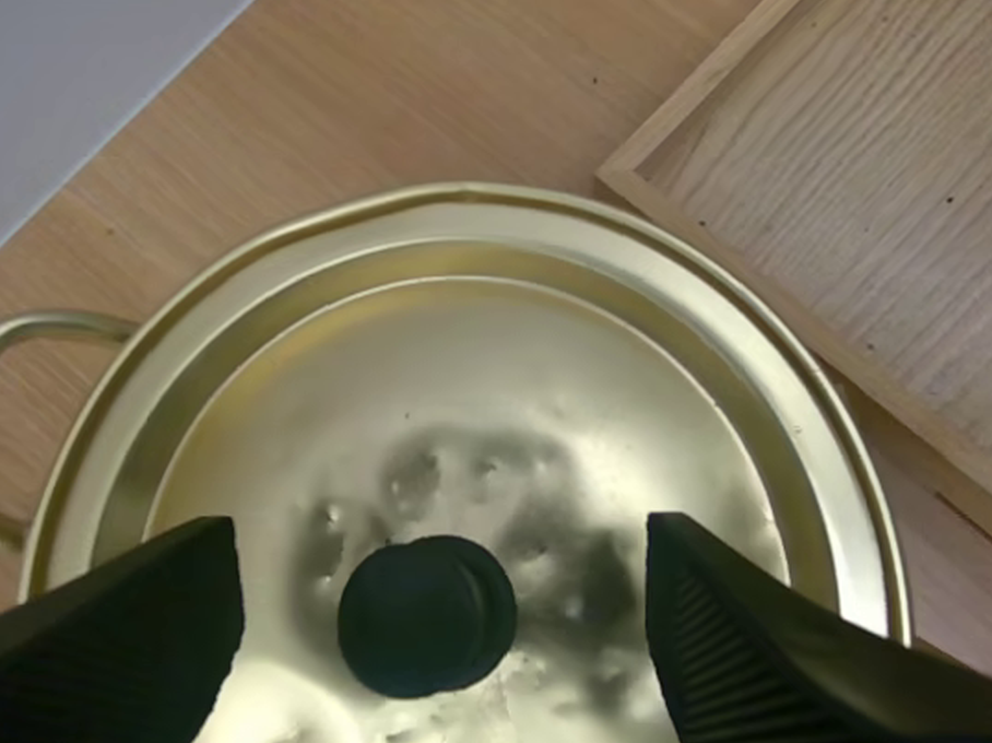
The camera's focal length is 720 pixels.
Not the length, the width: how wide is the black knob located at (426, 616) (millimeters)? 23 mm
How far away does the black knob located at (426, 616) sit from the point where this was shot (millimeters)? 110 mm
